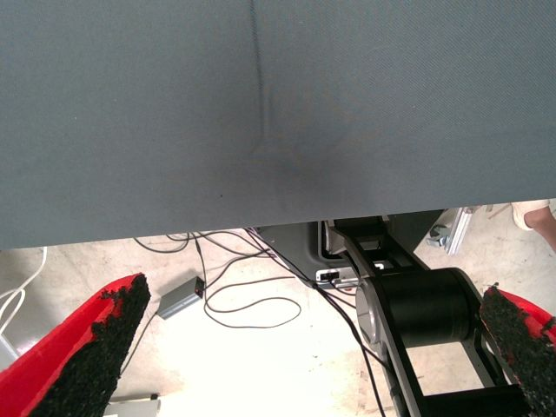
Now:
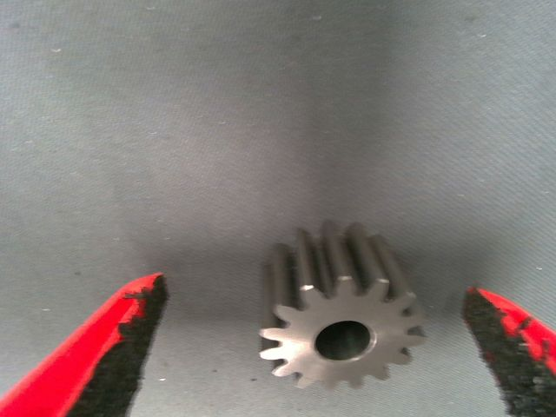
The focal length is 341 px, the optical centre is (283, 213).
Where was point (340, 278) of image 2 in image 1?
out of view
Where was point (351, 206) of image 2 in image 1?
out of view
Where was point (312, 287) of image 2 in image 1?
out of view
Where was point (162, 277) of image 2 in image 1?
on the gripper
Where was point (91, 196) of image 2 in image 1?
out of view
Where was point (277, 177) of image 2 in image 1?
out of view
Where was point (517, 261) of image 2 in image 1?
out of view
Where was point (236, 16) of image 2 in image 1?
out of view
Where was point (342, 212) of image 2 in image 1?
out of view
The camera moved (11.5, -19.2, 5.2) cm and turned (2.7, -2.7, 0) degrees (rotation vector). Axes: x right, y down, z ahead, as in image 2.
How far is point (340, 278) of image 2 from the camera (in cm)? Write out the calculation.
Match in image 1: out of view, so can't triangulate
Depth ≈ 7.7 cm
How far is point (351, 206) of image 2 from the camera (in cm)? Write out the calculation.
Match in image 1: out of view, so can't triangulate
Depth ≈ 9.6 cm
